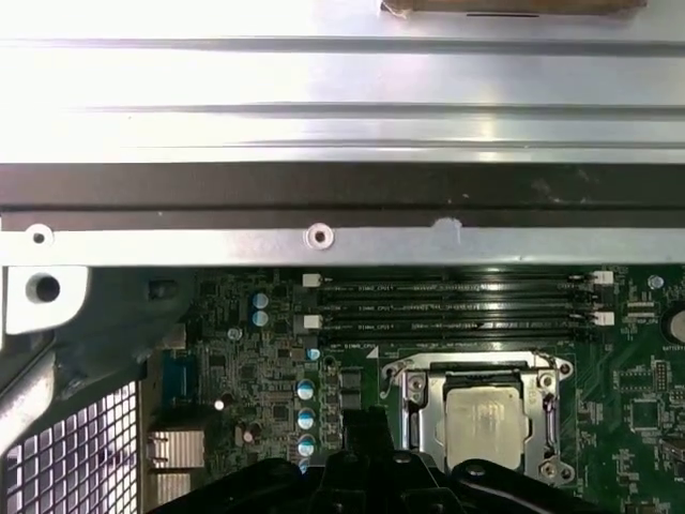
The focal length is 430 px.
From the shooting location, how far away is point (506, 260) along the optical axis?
0.077 m

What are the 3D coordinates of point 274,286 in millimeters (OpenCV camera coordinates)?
(-34, 13, 223)

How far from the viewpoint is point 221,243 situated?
0.248 ft

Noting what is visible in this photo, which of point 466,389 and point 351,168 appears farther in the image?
point 466,389

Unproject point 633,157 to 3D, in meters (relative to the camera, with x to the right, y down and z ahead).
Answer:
(0.183, -0.065, 0.263)

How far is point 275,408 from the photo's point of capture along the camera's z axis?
221 mm

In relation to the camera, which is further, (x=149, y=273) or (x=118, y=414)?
(x=118, y=414)

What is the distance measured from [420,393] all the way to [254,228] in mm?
173

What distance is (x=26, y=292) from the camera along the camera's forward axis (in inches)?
2.99

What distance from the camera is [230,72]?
249 mm

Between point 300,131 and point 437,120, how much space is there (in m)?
0.082

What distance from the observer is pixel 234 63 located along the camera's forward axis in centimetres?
24.8

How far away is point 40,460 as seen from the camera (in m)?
0.122

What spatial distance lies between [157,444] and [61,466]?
2.43 inches

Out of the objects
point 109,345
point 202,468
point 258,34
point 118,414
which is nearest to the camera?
point 109,345

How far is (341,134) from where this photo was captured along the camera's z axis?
0.833 feet

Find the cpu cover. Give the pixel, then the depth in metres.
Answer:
(423, 423), 0.218 metres

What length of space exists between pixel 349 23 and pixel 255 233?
0.728ft
